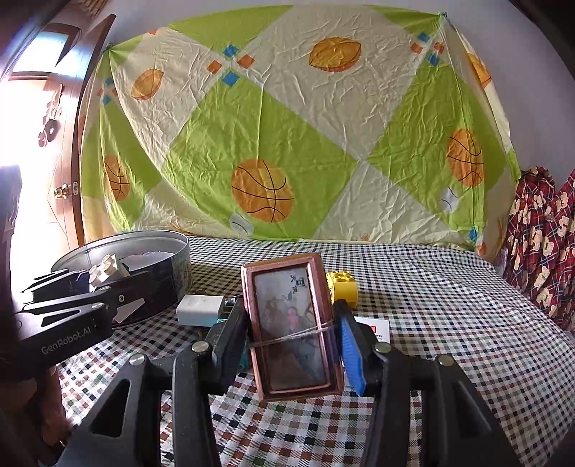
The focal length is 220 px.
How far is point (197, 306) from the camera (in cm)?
21.0
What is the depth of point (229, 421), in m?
0.120
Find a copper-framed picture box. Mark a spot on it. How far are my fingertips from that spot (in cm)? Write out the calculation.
Where the fingertips would meet: at (292, 308), depth ≈ 12.9 cm
Copper-framed picture box: at (286, 292), depth ≈ 10.6 cm
Ahead = object depth − fingertip depth = 10.6 − 12.9 = -2.3 cm
Right of the fingertips ≈ -0.3 cm
Down from the fingertips ≈ -1.5 cm
Distance = √(ahead² + right² + down²) = √((-2.3)² + (-0.3)² + (-1.5)²) = 2.8 cm
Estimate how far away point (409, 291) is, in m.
0.313
